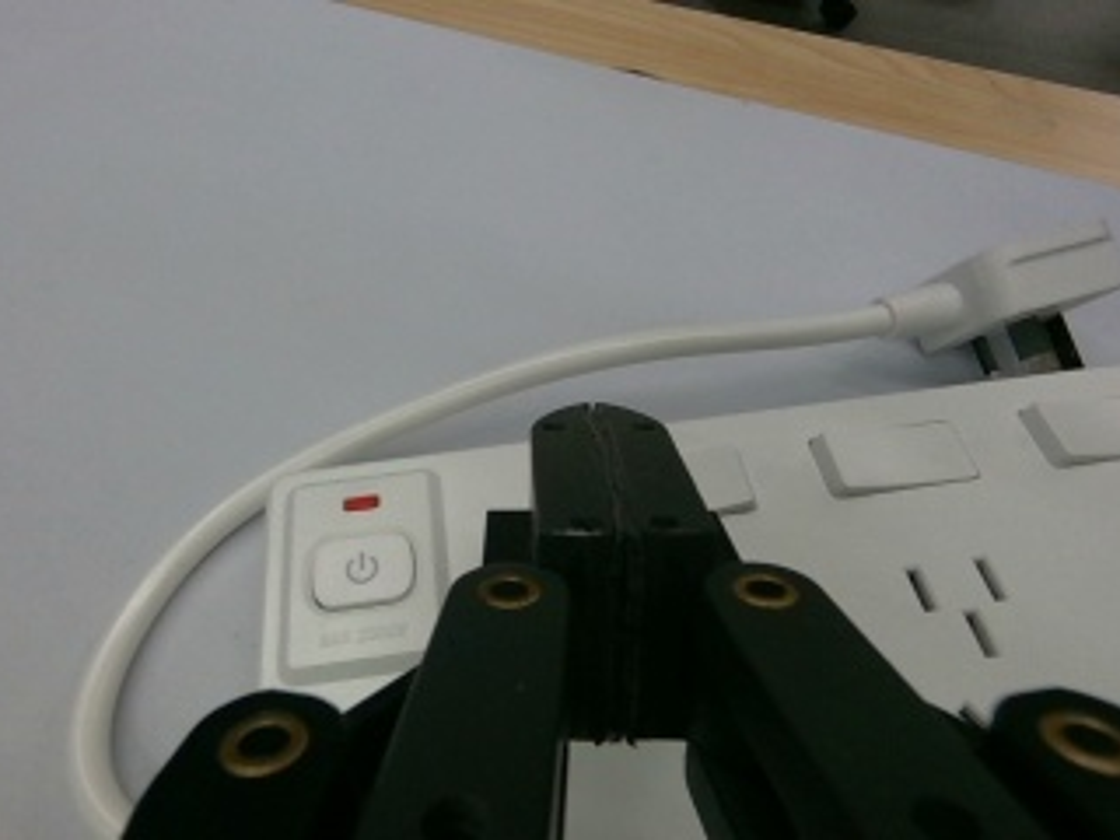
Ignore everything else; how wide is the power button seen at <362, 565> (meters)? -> 0.012 meters.
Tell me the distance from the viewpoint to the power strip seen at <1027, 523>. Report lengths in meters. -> 0.137 meters.
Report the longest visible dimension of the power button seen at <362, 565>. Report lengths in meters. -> 0.018 meters.
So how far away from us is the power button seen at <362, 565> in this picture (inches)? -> 5.3 inches.
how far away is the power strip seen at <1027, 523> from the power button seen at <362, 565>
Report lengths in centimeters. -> 12.0 centimeters.
